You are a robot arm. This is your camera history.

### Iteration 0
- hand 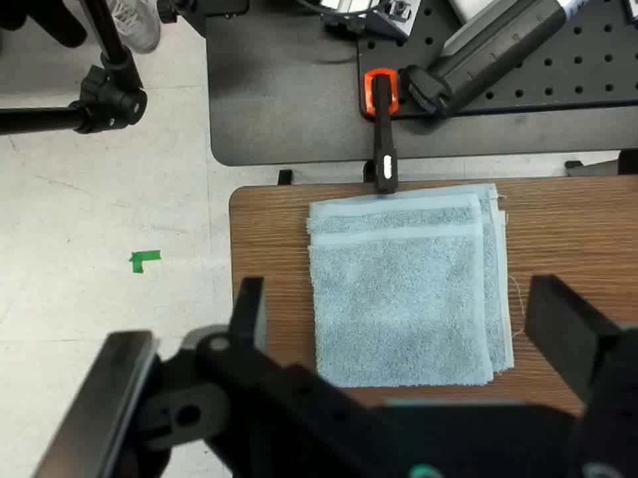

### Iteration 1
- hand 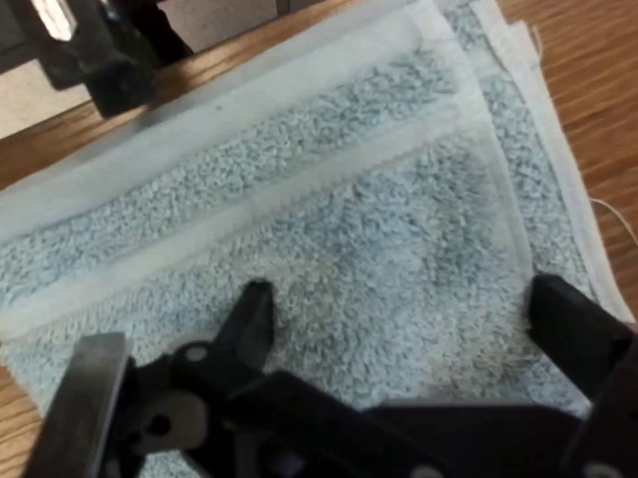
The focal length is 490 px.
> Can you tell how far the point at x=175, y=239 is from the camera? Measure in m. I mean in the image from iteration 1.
0.151
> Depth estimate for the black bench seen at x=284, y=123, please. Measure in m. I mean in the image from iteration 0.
0.477
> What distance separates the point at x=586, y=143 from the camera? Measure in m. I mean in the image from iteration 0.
0.455
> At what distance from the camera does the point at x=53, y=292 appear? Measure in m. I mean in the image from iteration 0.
1.304
